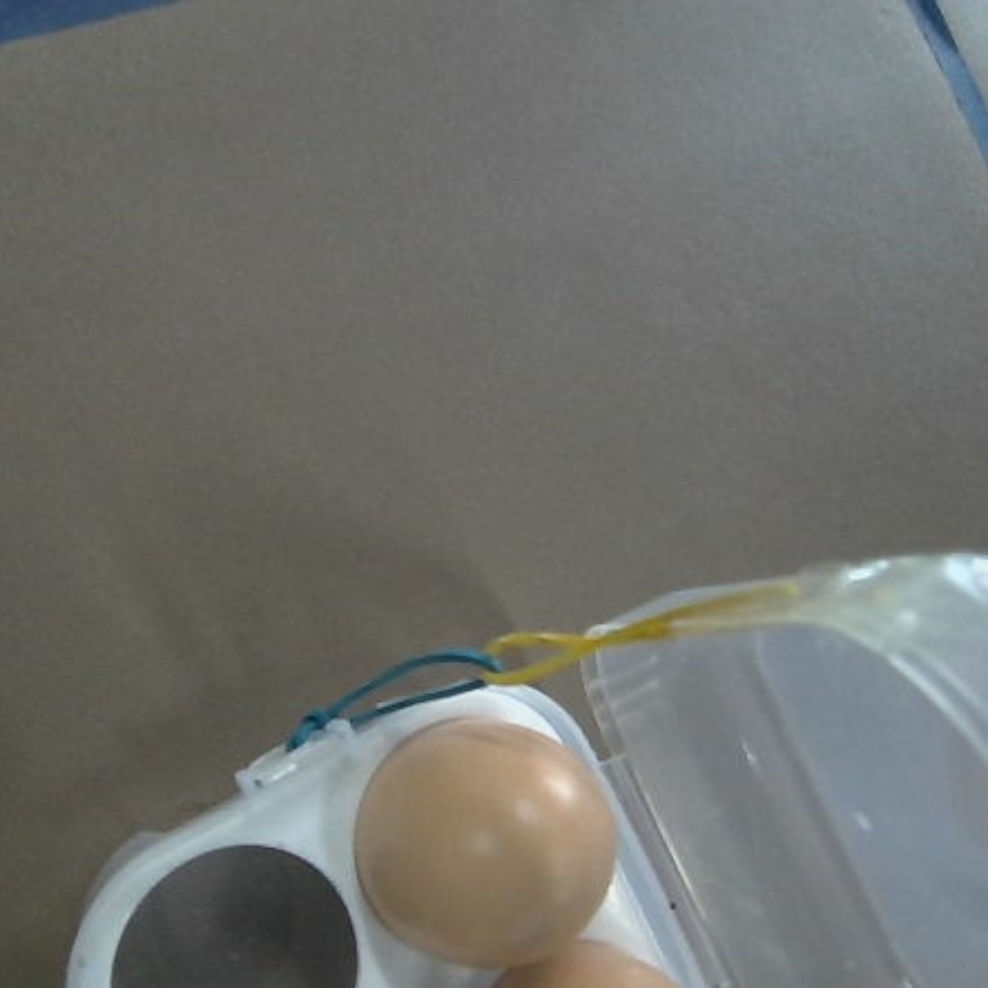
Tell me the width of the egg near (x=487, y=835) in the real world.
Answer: Roughly 1.7in.
